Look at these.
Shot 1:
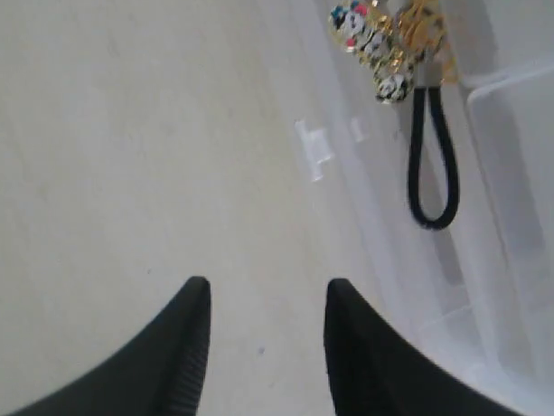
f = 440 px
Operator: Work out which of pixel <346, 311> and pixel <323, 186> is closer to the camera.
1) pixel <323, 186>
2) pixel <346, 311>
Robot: 2
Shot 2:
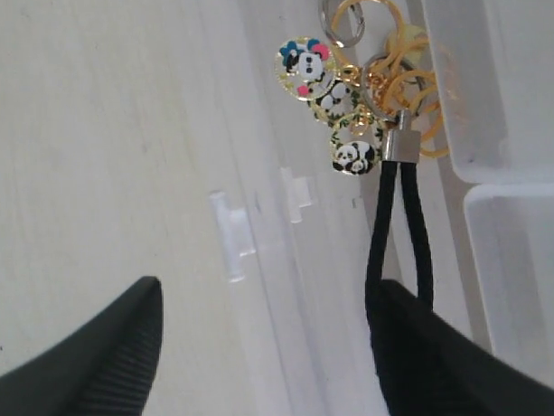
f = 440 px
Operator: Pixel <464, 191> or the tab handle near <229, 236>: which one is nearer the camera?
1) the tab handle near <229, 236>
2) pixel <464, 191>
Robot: 1
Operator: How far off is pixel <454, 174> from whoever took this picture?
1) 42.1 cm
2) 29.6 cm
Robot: 2
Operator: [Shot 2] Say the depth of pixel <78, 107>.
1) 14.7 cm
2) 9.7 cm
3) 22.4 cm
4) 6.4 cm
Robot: 3
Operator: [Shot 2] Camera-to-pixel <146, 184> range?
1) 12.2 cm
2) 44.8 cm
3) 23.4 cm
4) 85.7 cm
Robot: 3
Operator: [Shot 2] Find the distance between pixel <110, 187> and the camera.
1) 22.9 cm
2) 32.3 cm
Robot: 1
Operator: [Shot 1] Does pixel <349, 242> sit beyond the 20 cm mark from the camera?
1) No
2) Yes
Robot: 2
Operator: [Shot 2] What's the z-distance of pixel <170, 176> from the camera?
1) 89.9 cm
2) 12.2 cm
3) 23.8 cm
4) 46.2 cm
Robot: 3
